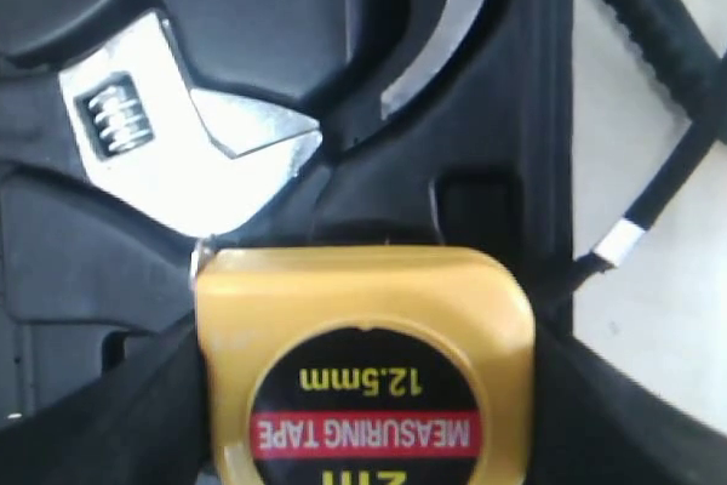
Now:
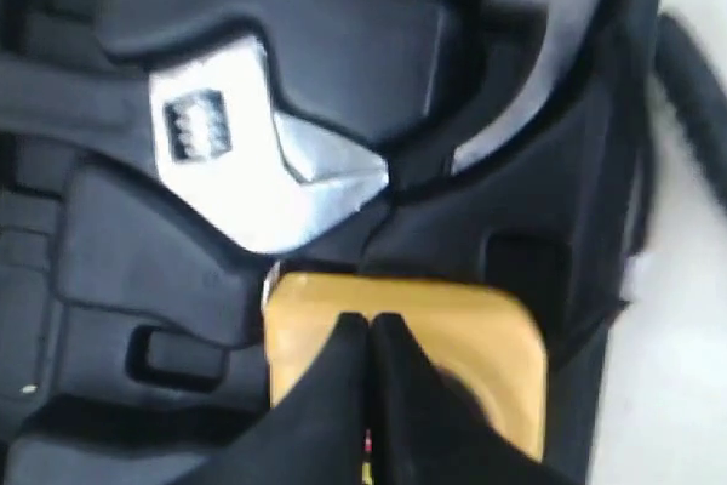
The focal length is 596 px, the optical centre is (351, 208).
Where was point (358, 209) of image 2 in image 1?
[296, 175]
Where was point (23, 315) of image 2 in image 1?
out of view
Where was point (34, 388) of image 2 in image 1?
[19, 415]
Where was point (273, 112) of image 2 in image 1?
[189, 89]
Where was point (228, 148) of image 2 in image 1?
[150, 135]
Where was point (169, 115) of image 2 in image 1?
[85, 112]
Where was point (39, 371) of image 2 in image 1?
[21, 396]
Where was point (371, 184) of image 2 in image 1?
[305, 147]
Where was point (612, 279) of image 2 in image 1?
[565, 203]
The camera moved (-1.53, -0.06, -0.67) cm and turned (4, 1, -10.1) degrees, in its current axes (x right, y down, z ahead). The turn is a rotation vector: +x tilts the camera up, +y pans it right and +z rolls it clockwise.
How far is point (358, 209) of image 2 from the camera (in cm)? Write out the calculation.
In image 1: (296, 175)
Lens distortion: small
With the camera's turn undone = (296, 175) rotated by (-4, -1, 10.1) degrees = (289, 206)
Disparity in x = 289 - 358 = -69 px
Pixels from centre = 289 - 351 = -62 px
Depth = (focal length * move right - pixels from centre * move ahead) / disparity = (596 * (-1.53) - (-62) * (-0.67)) / (-69) = (-911.88 - 41.54) / (-69) = -953.42 / (-69) = 13.8 cm
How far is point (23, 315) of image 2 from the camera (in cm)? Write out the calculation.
In image 1: out of view, so can't triangulate
Depth ~ 16.3 cm
